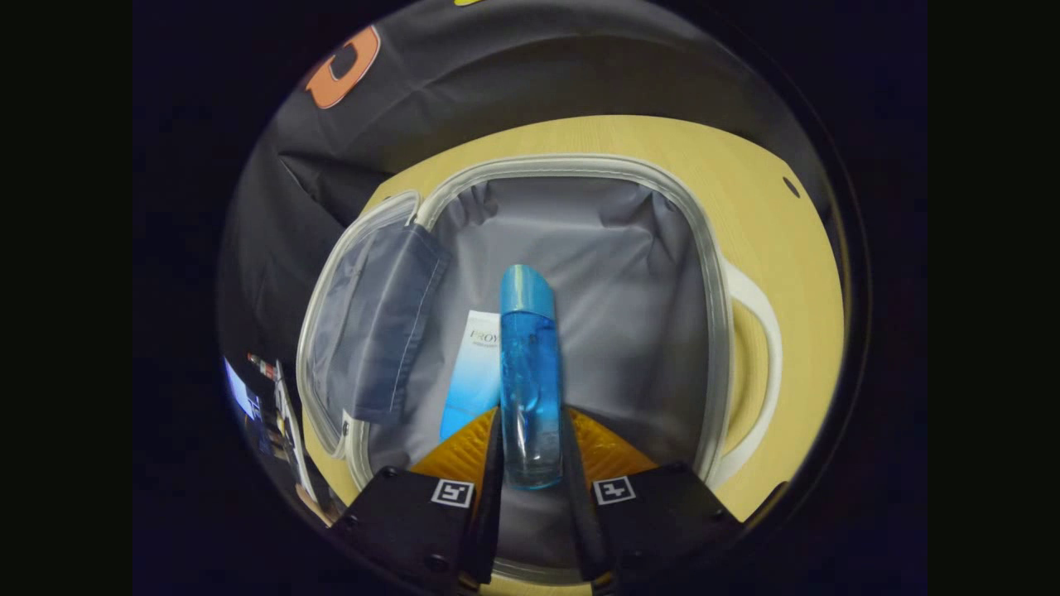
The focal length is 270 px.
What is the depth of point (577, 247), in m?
0.215
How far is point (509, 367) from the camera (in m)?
0.160
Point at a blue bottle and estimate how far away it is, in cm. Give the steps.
Position in the image: (528, 364)
Edge pixels: (500, 378), (560, 376)
Apparent span = sqrt((560 - 500)^2 + (378 - 376)^2) = 60 px
True span: about 3.7 cm
Depth = focal length * true span / apparent span = 270 * 3.7 / 60 = 16.6 cm
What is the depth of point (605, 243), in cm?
20.5
